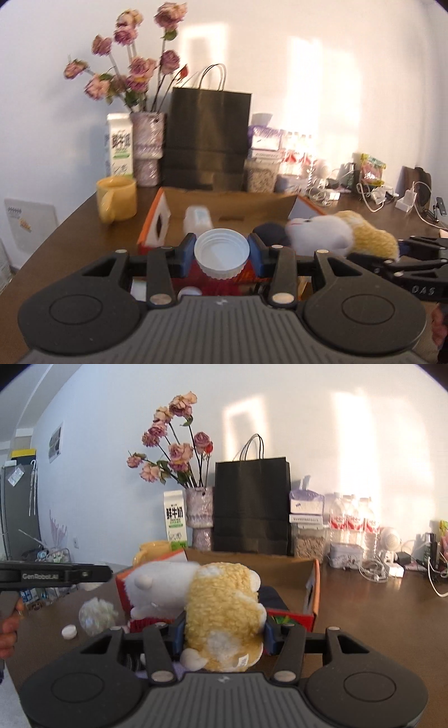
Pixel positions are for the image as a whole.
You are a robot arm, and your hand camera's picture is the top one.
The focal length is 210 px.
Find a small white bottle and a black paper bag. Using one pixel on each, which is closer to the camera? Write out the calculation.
Small white bottle: pixel (197, 220), depth ≈ 32.8 cm
Black paper bag: pixel (209, 140), depth ≈ 65.1 cm
Comparison: 32.8 < 65.1
Answer: small white bottle
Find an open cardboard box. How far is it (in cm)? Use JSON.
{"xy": [232, 203], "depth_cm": 47.7}
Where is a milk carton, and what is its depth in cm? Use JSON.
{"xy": [119, 145], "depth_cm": 55.5}
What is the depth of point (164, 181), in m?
0.668
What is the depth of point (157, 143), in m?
0.629
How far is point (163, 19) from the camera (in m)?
0.358
